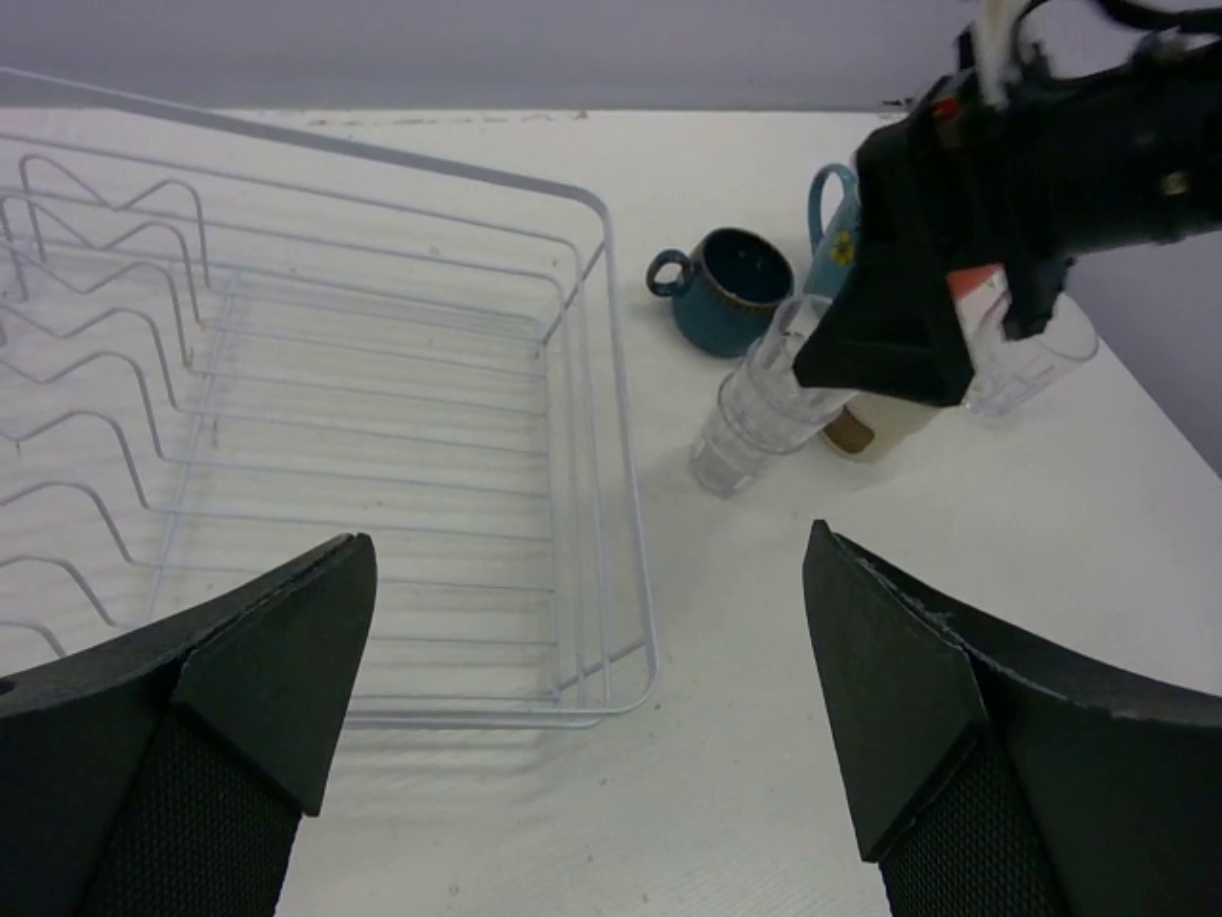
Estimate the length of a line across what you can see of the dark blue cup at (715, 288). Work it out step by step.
Real size ~ 9.3 cm
Edge pixels: (678, 326), (763, 241)
Size in the image = sqrt((763 - 678)**2 + (326 - 241)**2) = 120 px
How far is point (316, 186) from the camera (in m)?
0.534
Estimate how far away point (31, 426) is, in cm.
38.5
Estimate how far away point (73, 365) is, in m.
0.372
